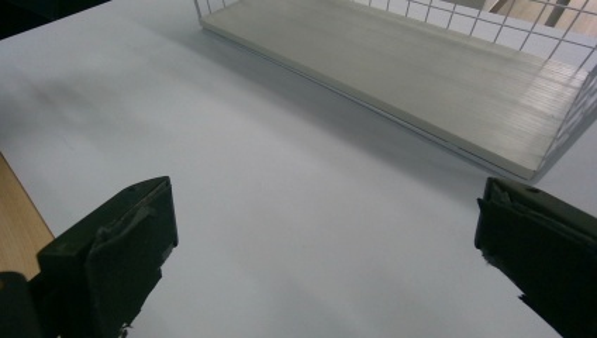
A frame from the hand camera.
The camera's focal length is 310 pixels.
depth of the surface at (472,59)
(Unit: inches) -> Approx. 11.6 inches
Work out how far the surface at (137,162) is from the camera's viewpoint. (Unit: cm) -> Approx. 25.9 centimeters
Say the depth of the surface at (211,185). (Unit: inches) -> Approx. 9.4 inches
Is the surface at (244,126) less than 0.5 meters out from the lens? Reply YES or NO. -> YES
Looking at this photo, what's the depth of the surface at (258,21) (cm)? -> Approx. 37.2 centimeters
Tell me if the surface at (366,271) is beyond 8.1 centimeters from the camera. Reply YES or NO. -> YES
